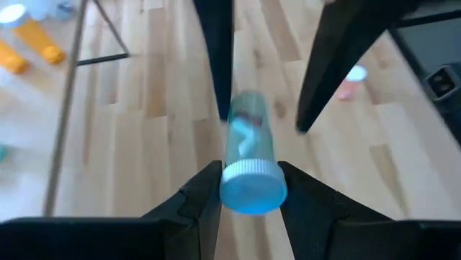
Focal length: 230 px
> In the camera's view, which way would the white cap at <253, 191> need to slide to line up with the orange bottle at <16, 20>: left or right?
left
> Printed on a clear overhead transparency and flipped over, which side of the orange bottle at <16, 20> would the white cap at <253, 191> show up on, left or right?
left
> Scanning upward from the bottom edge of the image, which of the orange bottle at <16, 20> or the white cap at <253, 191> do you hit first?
the white cap
